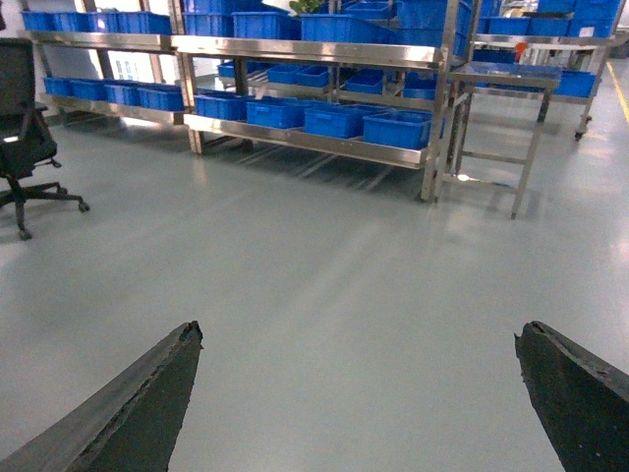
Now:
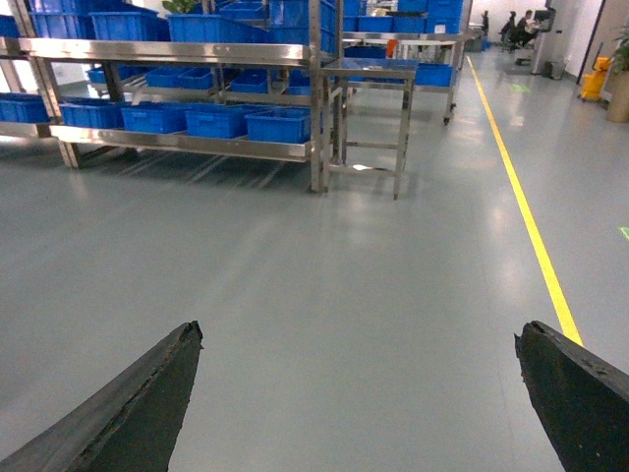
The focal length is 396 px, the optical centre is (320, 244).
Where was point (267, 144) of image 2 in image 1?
[381, 147]
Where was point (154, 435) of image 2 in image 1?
on the gripper
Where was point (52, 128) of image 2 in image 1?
[185, 116]
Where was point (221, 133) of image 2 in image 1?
[337, 132]
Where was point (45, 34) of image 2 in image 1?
[192, 32]
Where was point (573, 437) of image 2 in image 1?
on the gripper
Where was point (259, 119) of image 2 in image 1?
[377, 121]
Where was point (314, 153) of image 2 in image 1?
[428, 161]
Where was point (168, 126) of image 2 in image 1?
[287, 121]
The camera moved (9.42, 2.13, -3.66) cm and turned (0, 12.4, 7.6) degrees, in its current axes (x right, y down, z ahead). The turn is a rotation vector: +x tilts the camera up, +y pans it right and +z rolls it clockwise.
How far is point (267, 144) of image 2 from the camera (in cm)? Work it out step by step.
Same point in image 1: (381, 147)
Lens distortion: small
With the camera's turn undone = (381, 147) rotated by (0, -12.4, -7.6) degrees = (282, 146)
Disparity in x = 282 - 267 = 15 px
Pixels from centre = 282 - 320 = -38 px
Depth = (focal length * move right - pixels from centre * move ahead) / disparity = (396 * 9.42 - (-38) * (-3.66)) / 15 = (3730.32 - 139.08) / 15 = 3591.24 / 15 = 239.4 cm
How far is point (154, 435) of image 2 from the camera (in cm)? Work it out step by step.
Same point in image 1: it moves with the camera, so can't triangulate
Depth ~ 7.8 cm
